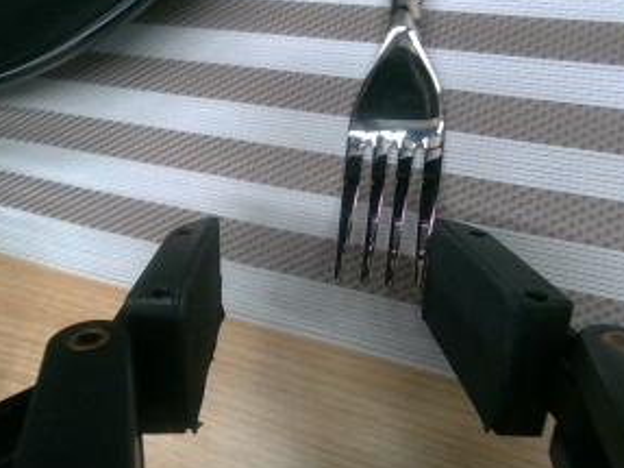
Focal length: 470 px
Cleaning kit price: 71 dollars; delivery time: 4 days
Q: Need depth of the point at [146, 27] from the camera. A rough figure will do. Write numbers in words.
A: Fifteen centimetres
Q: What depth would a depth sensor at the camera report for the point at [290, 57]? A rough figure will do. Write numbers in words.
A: Fourteen centimetres
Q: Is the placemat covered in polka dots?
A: No, it has stripes.
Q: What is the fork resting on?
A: The fork is lying on a striped placemat.
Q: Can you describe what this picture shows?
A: A shiny metal fork lies on a grey-brown and white striped mat on a wooden surface, with black gripper fingers in front and part of a dark round object in the top left corner.
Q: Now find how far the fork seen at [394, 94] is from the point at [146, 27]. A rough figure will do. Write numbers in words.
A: Eight centimetres
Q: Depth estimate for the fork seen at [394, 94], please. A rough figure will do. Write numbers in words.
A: Twelve centimetres
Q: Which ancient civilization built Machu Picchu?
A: The Inca
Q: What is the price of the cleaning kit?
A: 71 dollars
